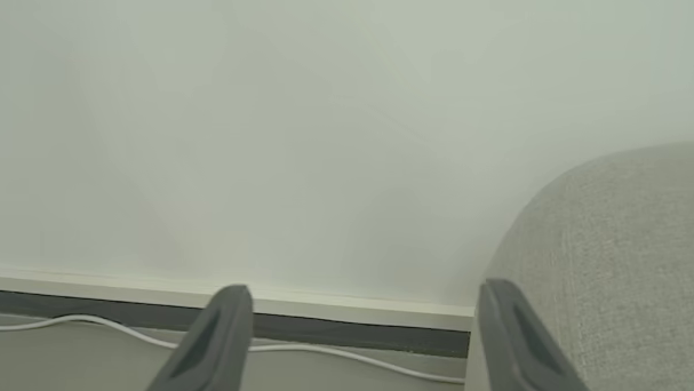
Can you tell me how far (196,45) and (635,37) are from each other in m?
0.326

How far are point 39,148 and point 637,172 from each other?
1.765ft

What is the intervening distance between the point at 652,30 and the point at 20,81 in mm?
523

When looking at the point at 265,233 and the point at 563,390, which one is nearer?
the point at 563,390

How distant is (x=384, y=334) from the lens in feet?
1.993

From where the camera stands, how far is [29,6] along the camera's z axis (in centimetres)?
46.5

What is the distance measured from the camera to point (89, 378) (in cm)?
61.9

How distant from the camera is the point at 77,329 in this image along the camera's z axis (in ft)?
2.249

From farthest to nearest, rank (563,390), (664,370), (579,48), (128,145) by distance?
(128,145) → (579,48) → (664,370) → (563,390)

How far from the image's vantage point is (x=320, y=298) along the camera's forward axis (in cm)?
60.8

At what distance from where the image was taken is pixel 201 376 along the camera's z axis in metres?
0.087

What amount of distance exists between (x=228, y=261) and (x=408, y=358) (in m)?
0.218

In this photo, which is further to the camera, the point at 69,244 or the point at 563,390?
the point at 69,244

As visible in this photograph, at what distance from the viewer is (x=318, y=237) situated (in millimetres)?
561

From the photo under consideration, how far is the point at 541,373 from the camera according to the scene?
0.274 feet

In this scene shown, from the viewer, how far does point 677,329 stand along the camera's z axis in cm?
18.1

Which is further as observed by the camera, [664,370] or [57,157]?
[57,157]

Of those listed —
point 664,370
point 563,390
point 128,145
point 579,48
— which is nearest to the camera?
point 563,390

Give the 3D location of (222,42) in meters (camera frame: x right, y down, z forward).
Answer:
(-0.099, -0.121, 0.450)

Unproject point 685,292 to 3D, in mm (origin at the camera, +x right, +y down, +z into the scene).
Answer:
(117, 34, 193)

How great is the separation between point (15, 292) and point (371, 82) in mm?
561

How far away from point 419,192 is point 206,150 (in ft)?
0.650

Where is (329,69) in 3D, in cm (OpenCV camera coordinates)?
(-1.4, -9.9, 44.4)
